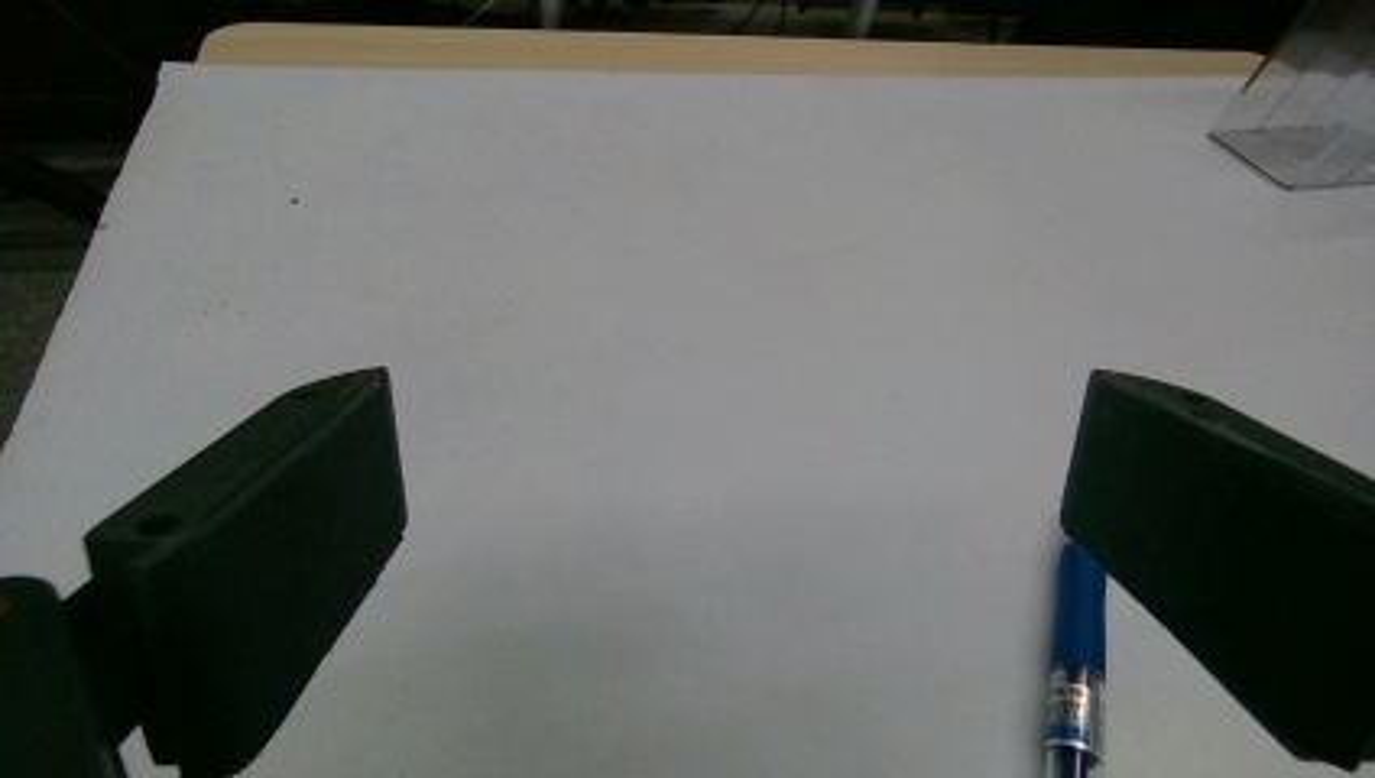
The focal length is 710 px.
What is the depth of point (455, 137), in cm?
30.3
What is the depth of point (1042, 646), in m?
0.183
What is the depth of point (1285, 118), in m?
0.394
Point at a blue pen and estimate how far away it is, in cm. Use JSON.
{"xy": [1081, 581], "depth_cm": 18.6}
